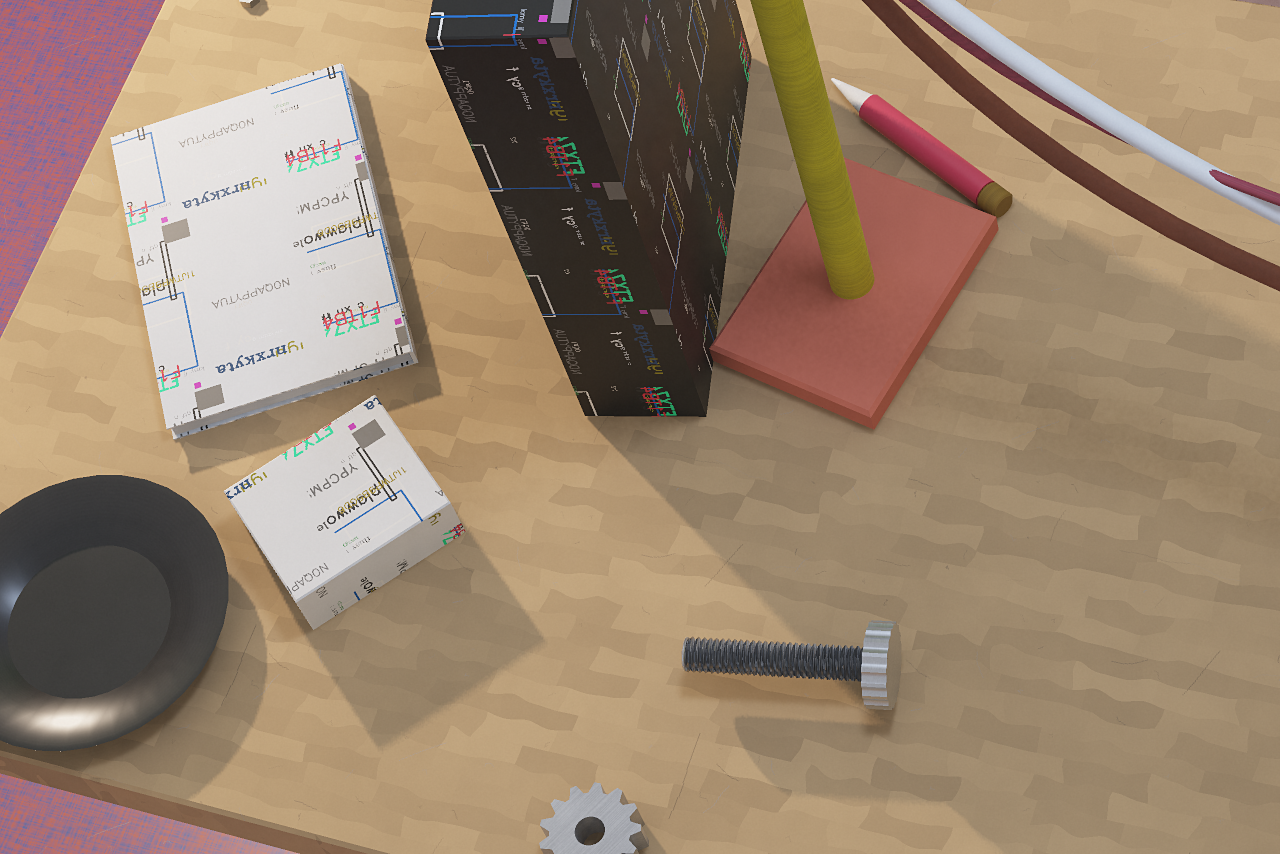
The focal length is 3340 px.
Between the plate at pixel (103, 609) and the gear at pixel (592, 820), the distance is 27 centimetres.
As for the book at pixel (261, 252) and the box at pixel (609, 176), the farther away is the book.
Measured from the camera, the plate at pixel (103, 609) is 156 centimetres away.
